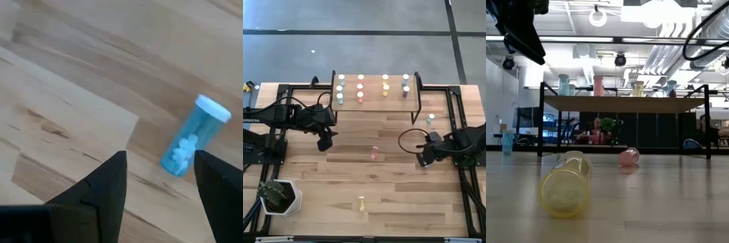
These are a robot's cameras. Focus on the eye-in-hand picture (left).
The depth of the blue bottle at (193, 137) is seven inches.
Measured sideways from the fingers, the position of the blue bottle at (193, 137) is one inch to the right.
